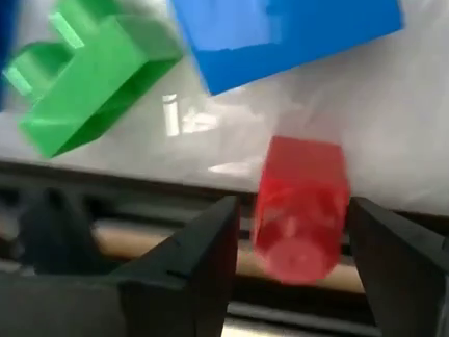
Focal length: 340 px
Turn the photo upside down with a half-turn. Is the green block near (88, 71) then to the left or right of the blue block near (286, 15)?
Right
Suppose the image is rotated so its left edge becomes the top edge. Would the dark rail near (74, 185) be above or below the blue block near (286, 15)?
Above
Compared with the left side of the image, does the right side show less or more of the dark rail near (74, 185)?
Less
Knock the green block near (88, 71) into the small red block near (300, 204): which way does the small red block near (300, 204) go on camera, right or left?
Right
